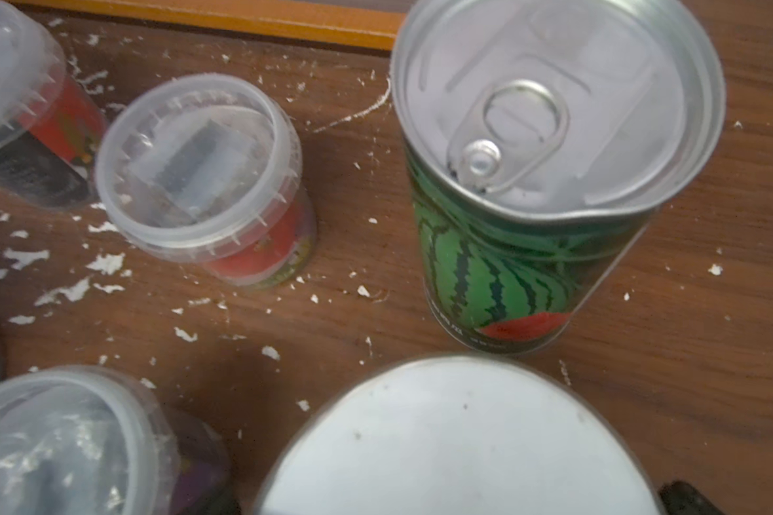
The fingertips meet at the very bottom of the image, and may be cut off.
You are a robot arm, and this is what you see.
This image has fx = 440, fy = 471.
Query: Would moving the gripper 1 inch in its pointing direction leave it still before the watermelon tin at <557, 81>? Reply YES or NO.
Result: YES.
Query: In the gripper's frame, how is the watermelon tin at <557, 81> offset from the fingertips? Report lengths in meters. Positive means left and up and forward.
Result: (-0.025, 0.077, 0.046)
